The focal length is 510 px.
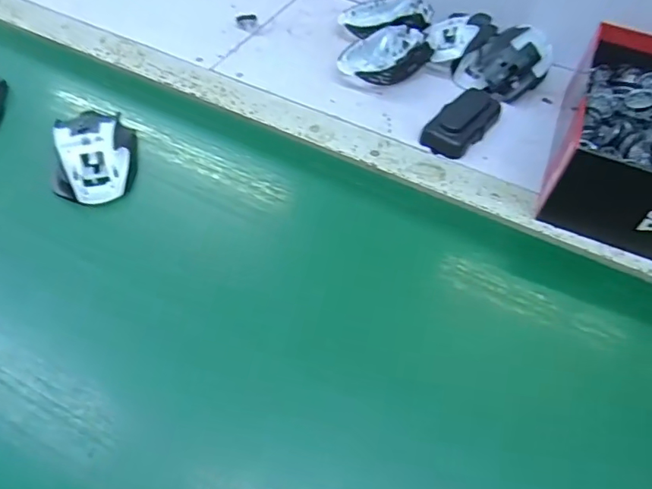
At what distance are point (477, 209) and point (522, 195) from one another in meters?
0.050

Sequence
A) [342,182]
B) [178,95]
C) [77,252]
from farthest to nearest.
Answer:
[178,95]
[342,182]
[77,252]

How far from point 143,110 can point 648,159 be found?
0.493 meters

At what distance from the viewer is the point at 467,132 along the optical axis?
1.735 ft

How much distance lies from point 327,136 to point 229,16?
0.869 feet

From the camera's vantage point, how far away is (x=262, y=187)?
1.600 ft

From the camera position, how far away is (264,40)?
644 millimetres

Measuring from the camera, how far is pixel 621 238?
1.537 ft

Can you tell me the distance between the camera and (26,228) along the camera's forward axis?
0.438 metres

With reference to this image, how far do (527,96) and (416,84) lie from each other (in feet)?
0.443

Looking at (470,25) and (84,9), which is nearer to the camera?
(470,25)

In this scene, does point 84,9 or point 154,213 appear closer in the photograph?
point 154,213

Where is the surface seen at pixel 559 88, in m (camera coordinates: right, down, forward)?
(0.284, -0.190, 0.620)

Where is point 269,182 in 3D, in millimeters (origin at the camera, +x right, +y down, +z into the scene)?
(-54, -60, 493)

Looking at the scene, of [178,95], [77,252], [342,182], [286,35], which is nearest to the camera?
[77,252]

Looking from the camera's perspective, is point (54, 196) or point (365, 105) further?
point (365, 105)

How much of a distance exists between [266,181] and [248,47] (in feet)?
0.769

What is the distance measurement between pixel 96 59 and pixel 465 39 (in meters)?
0.428

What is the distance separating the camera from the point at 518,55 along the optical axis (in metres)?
0.576

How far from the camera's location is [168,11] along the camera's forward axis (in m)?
0.672

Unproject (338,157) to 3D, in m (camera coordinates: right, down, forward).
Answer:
(0.012, -0.089, 0.523)

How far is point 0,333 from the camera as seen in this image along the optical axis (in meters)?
0.378

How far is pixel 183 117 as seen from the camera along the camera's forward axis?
21.48 inches
